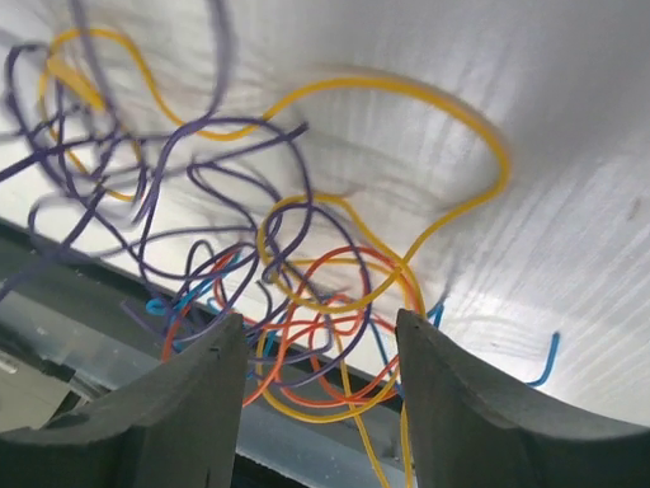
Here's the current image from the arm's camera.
excess range of the spot at (399, 416) relative to the spot at (546, 118) (m): 0.19
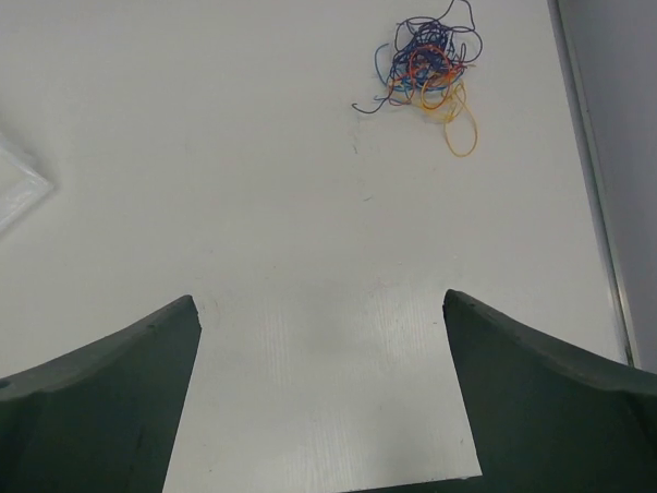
excess range of the spot at (534, 168) relative to the spot at (131, 367) (m): 0.50
